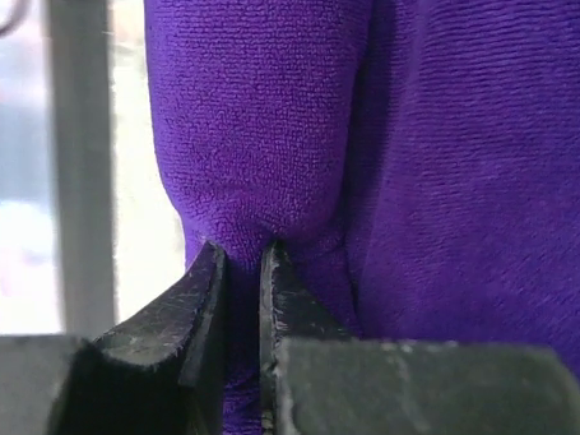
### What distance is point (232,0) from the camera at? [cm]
11.0 centimetres

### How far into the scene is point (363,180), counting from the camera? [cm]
13.6 centimetres

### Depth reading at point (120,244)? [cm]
30.6 centimetres

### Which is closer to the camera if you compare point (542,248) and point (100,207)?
Point (542,248)

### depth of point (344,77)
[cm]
12.1 centimetres

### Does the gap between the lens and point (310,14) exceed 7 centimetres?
Yes

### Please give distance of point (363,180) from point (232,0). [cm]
5.7 centimetres

